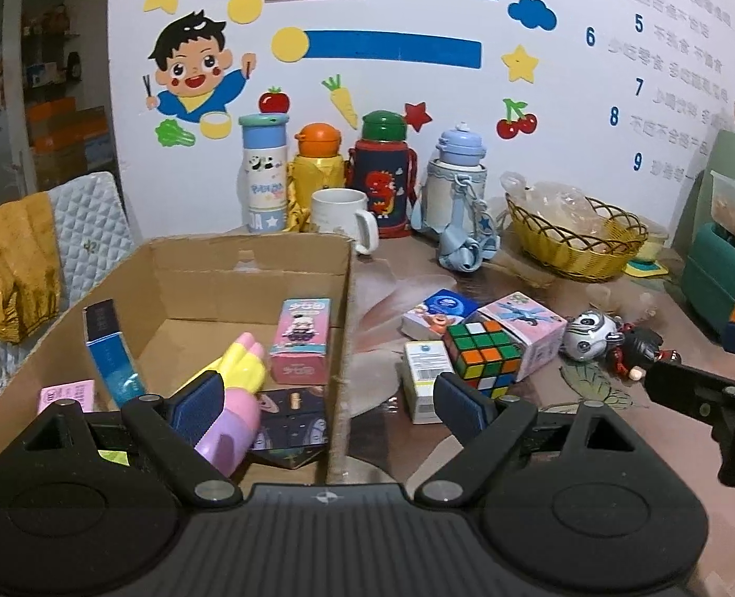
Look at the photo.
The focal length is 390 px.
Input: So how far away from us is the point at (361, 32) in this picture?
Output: 21.1 inches
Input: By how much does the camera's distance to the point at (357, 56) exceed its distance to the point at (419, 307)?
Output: 6.1 inches
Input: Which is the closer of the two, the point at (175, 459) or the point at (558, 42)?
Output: the point at (175, 459)
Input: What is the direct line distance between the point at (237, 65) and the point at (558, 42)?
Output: 22.8 inches
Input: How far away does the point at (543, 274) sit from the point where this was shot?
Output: 21.3 inches
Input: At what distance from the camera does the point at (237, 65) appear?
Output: 22.1 inches
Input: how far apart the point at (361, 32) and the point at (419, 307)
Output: 18.6 inches
